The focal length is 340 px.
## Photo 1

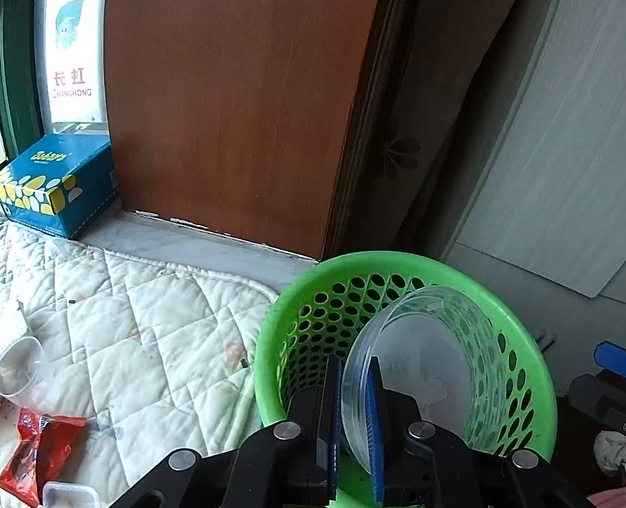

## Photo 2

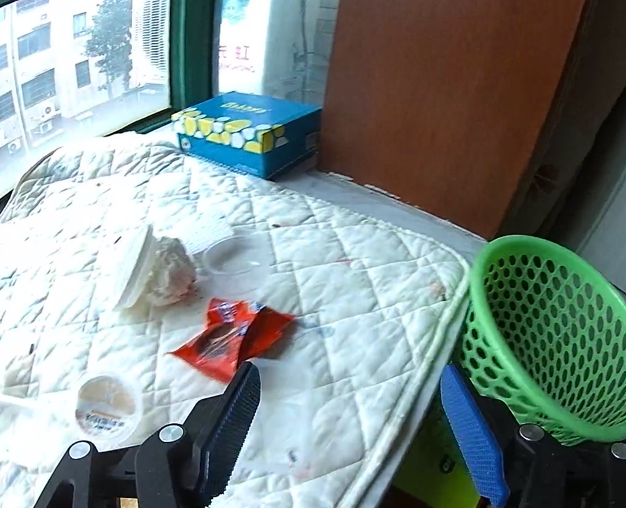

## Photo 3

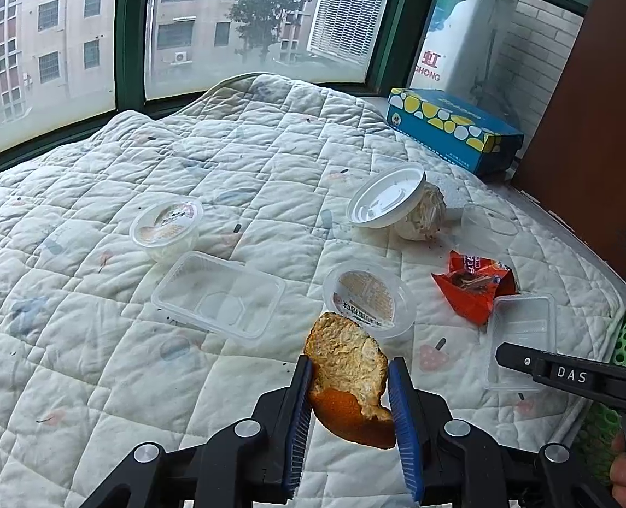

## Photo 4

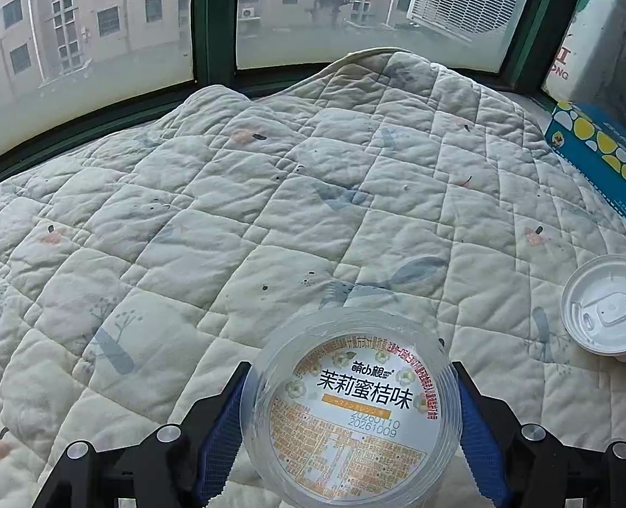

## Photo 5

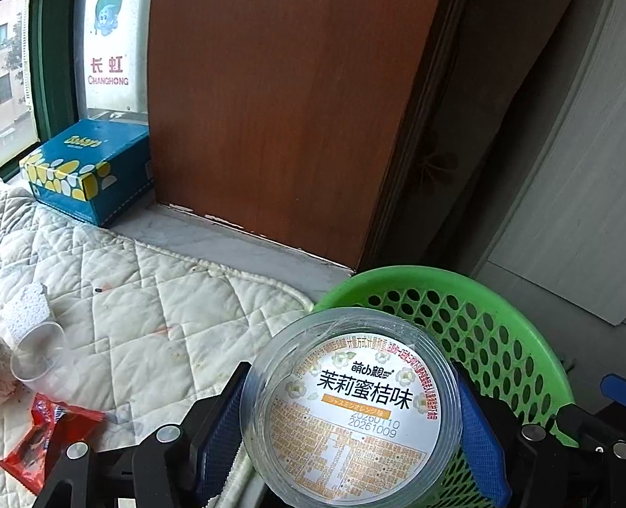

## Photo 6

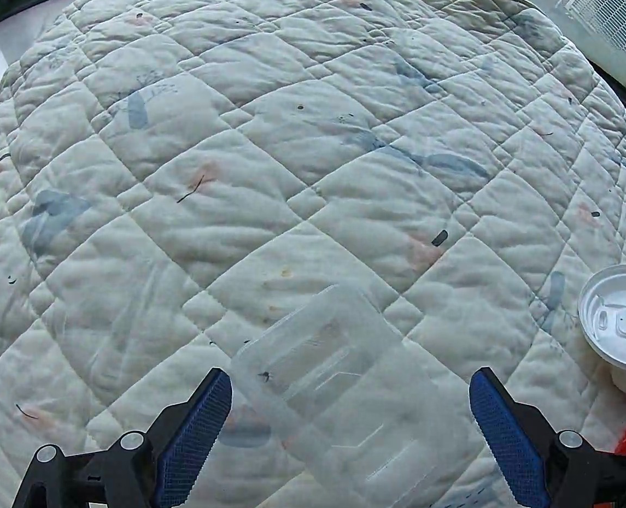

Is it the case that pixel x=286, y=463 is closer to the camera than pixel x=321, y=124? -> Yes
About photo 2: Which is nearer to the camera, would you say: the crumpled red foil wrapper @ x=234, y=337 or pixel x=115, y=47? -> Should be the crumpled red foil wrapper @ x=234, y=337.
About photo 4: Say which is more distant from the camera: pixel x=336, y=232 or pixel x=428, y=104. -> That's pixel x=428, y=104.
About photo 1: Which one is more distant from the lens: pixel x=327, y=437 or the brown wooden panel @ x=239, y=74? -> My answer is the brown wooden panel @ x=239, y=74.
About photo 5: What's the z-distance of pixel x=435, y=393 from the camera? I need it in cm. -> Around 9.4 centimeters.
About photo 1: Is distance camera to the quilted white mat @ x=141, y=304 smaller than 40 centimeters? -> Yes
